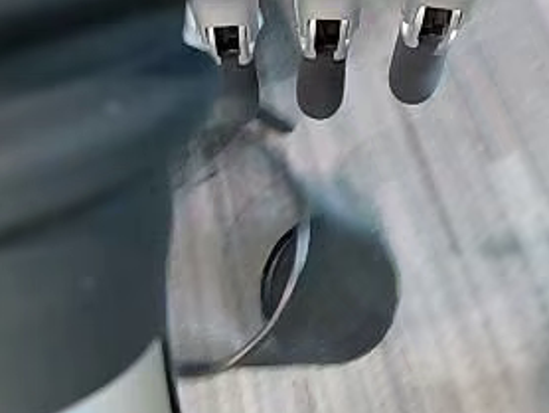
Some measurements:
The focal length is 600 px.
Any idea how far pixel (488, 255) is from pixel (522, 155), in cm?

11.3 cm.

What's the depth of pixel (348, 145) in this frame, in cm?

76.0 cm.

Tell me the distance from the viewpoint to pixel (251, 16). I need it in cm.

13.7 cm.

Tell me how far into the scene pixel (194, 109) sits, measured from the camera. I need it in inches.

2.5 in.

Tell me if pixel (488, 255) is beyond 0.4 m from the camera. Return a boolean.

True

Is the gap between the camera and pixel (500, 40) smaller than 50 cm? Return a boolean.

False

